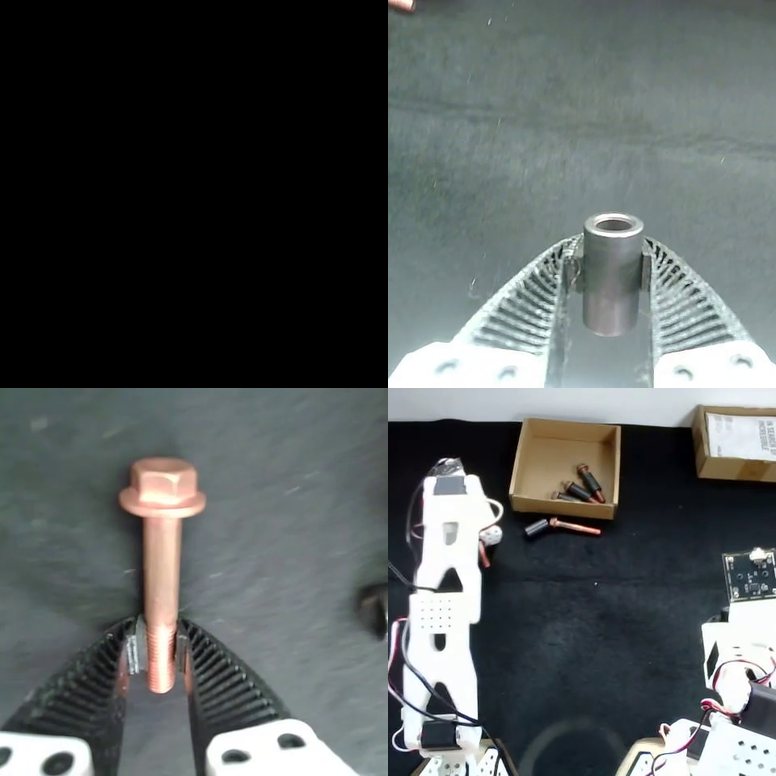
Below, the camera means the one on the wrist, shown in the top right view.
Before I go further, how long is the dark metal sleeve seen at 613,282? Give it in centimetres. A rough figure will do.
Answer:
Approx. 4 cm.
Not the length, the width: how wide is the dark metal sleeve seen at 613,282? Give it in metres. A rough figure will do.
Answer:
Approx. 0.02 m.
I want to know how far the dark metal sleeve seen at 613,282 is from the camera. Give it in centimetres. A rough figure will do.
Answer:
Approx. 12 cm.
